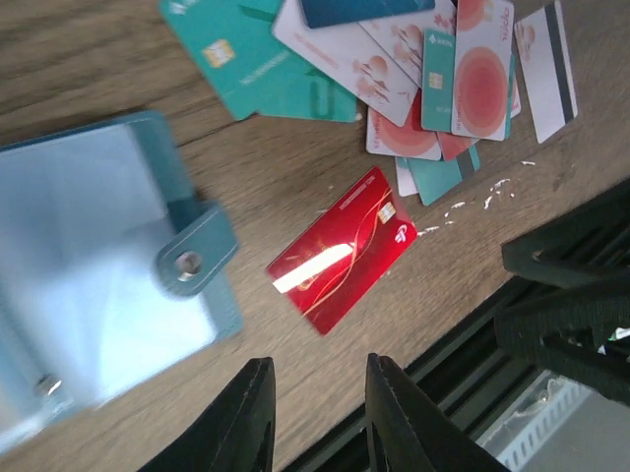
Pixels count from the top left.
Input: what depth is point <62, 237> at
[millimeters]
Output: 133mm
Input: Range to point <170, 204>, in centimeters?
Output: 15.5cm
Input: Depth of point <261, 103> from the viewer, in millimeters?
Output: 176mm
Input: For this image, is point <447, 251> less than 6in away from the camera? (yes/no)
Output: no
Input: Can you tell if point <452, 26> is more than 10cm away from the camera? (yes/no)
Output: yes
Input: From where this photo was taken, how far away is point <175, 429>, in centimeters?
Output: 18.0cm
